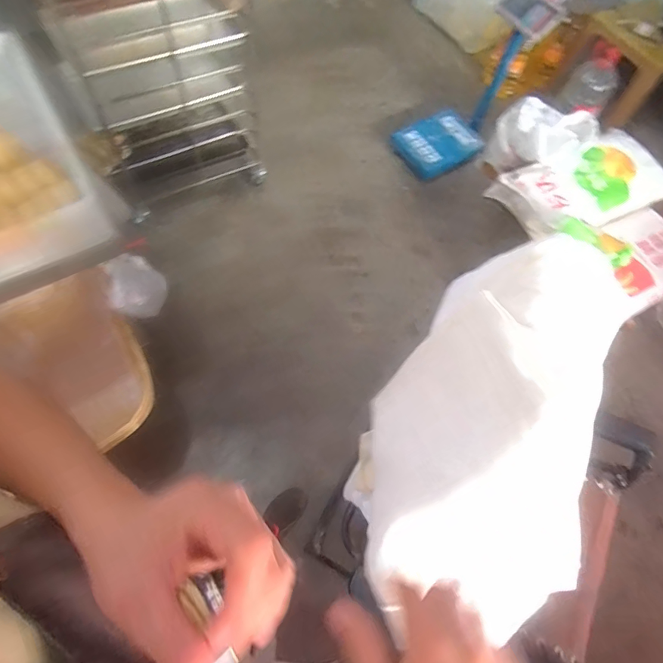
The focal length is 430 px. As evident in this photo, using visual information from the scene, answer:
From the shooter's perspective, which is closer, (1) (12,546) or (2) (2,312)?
(1) (12,546)

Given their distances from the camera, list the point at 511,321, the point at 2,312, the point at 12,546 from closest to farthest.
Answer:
the point at 12,546
the point at 511,321
the point at 2,312

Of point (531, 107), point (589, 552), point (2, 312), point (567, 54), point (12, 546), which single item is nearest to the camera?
point (12, 546)

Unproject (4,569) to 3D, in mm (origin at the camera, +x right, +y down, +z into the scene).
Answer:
(-188, 137, 245)

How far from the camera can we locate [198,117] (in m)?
1.820

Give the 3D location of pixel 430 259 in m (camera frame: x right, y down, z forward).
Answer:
(0.471, -0.346, 2.038)

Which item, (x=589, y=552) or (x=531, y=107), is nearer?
(x=589, y=552)

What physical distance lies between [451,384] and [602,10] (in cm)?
253.5

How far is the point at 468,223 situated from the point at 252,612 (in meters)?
2.167

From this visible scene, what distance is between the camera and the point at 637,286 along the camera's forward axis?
181.0cm

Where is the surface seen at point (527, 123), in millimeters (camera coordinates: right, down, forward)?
(927, -983, 2015)

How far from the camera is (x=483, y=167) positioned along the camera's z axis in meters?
2.146

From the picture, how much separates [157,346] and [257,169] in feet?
3.176

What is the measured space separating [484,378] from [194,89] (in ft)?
5.477

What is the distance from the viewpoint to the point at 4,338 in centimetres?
144.1

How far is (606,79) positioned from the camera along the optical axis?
2.201 metres

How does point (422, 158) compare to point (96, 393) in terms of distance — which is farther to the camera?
point (422, 158)

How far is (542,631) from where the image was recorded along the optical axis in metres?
0.981

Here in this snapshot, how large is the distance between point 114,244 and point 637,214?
92.89 inches

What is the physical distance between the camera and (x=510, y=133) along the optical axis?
205.2 centimetres

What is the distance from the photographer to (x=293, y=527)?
1498mm

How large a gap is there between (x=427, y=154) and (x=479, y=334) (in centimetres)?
189.4

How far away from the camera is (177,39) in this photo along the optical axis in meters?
1.452
